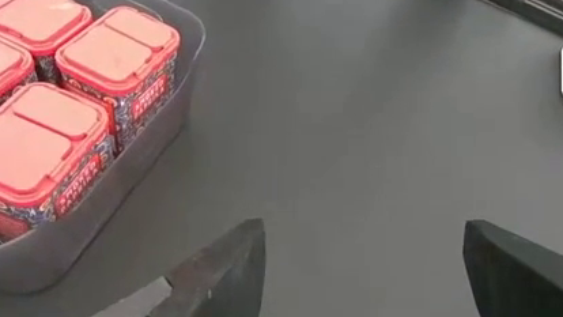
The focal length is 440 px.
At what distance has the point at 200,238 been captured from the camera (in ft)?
0.999

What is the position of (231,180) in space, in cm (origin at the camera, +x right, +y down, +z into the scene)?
(-3.6, 1.6, 33.6)

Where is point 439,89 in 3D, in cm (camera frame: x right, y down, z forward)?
(16.6, -7.2, 45.0)

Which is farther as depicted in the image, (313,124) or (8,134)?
(313,124)

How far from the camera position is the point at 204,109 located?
37.0cm

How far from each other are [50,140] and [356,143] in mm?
236

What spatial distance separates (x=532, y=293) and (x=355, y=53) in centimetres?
40.4

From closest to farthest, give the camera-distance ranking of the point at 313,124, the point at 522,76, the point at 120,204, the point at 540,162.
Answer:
the point at 120,204
the point at 313,124
the point at 540,162
the point at 522,76

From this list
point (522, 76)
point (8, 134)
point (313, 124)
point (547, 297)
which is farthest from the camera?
point (522, 76)

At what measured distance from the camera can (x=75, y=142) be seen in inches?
9.12

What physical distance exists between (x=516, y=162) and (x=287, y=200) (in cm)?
23.7

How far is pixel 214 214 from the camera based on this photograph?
1.041ft

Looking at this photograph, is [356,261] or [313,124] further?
[313,124]

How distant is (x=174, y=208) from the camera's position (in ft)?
1.029

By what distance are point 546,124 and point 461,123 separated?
11.2cm

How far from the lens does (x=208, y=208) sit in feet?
1.045

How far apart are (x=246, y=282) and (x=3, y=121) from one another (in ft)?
0.633

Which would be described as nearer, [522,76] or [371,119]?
[371,119]

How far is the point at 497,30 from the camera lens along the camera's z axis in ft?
1.773

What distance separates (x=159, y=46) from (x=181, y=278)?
22.7 centimetres

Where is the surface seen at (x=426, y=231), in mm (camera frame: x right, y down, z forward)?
(116, 59, 344)

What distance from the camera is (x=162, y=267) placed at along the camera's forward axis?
0.947ft

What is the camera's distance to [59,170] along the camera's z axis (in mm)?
221
